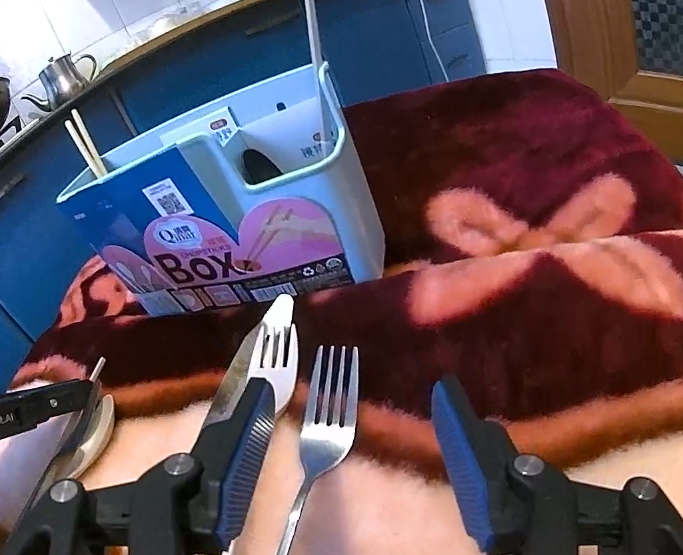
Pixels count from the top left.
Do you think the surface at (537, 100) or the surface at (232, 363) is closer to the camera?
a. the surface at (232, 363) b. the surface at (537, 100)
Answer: a.
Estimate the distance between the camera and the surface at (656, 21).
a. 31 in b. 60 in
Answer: a.
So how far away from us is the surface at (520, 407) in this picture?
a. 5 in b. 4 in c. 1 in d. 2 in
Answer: a.
